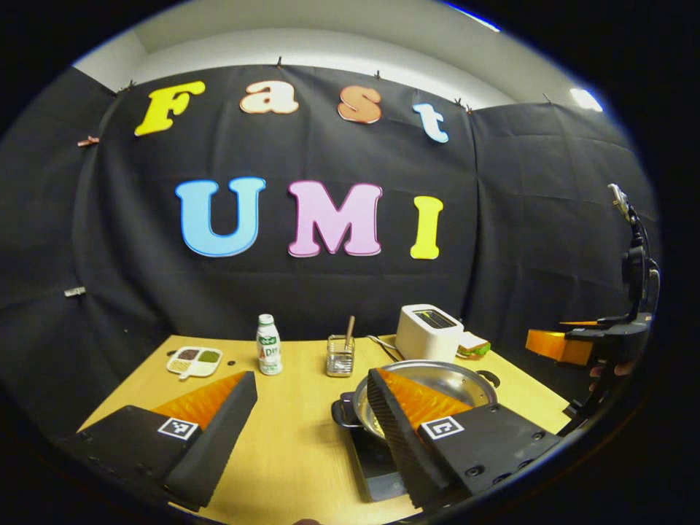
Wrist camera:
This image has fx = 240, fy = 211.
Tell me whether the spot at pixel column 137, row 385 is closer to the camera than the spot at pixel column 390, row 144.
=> yes
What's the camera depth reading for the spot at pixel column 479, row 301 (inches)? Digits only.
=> 41.5
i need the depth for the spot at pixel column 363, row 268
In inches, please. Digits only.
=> 34.6
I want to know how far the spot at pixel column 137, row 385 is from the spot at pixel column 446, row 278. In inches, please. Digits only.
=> 48.6
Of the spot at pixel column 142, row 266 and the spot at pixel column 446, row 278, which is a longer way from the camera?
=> spot at pixel column 446, row 278
